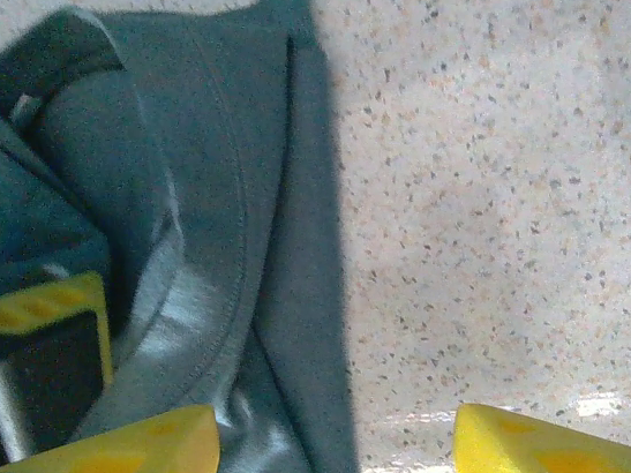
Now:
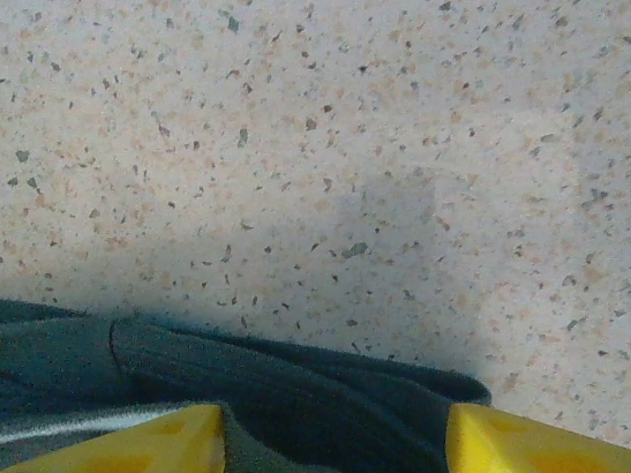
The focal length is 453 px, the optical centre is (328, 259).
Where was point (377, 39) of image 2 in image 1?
out of view
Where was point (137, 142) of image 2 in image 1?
out of view
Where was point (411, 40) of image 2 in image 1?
out of view
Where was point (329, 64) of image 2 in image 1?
out of view
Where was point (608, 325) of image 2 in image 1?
out of view
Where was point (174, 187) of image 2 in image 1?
out of view
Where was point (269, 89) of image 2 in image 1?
out of view
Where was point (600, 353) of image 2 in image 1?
out of view
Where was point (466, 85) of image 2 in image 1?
out of view
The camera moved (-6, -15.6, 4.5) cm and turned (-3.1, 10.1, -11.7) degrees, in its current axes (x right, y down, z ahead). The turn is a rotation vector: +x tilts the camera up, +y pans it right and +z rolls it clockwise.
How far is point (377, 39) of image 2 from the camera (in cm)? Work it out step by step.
Same point in image 1: out of view, so can't triangulate
Depth by eye ≈ 12.5 cm
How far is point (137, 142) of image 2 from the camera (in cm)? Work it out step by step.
Same point in image 1: out of view, so can't triangulate
Depth by eye ≈ 13.6 cm
